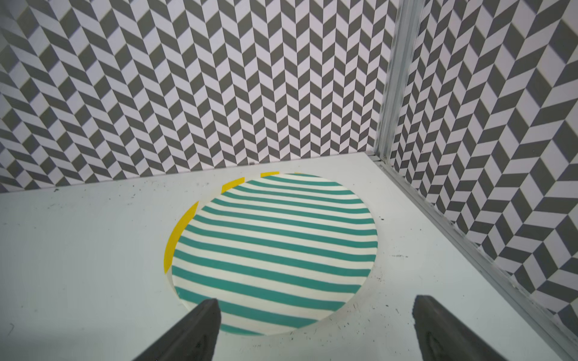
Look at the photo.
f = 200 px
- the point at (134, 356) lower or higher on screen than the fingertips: lower
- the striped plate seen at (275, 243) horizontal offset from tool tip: 2.8 centimetres to the left
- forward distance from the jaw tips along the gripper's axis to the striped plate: 14.3 centimetres
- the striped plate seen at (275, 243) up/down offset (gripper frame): 9.5 centimetres down
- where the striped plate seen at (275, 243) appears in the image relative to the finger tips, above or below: above
